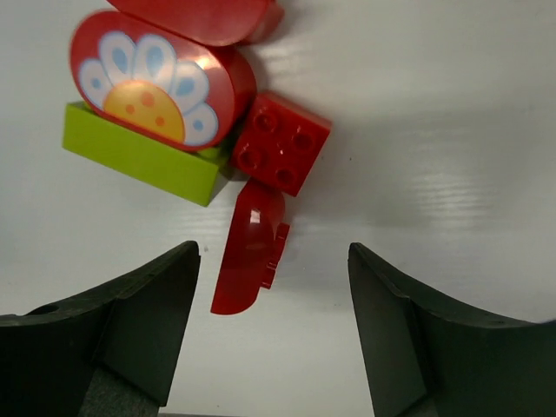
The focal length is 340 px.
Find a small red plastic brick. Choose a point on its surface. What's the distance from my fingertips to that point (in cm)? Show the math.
Where the fingertips would meet: at (272, 249), depth ≈ 14.9 cm
Small red plastic brick: at (281, 142), depth ≈ 13.3 cm
Forward = object depth − fingertip depth = 13.3 − 14.9 = -1.6 cm
Right of the fingertips ≈ 0.4 cm
Down from the fingertips ≈ -4.4 cm
Distance = √(forward² + right² + down²) = √((-1.6)² + 0.4² + (-4.4)²) = 4.7 cm
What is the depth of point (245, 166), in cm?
13.7
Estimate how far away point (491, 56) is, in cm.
12.8
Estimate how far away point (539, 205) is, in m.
0.148
